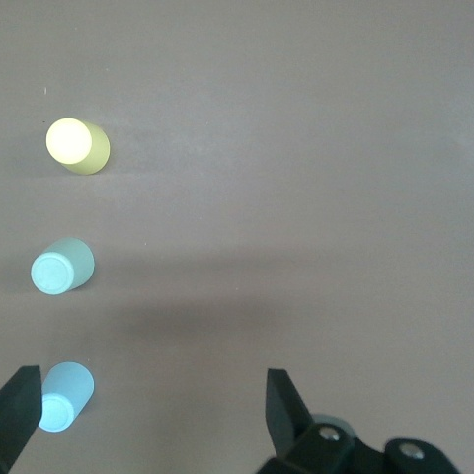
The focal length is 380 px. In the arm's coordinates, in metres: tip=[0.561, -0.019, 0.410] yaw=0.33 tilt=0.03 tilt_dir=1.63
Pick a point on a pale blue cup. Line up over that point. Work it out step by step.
Pale blue cup: at (65, 266)
Where the gripper would land: (171, 254)
Offset right in the image ≈ -0.134 m
Offset up in the image ≈ -0.002 m
Image right, in the arm's axes = (cos(yaw), sin(yaw)) = (cos(0.33), sin(0.33)) = (0.946, 0.324)
Image up, in the arm's axes = (-sin(yaw), cos(yaw)) = (-0.324, 0.946)
Move = offset right · image right + offset up · image up = -0.134 · (0.946, 0.324) + (-0.002) · (-0.324, 0.946) = (-0.126, -0.045) m
New position = tip + move = (0.561, -0.019) + (-0.126, -0.045) = (0.435, -0.064) m
Distance to move = √((-0.126)² + (-0.045)²) = 0.134 m
Lined up already (within 0.02 m)? 0.134 ≥ 0.02, so no
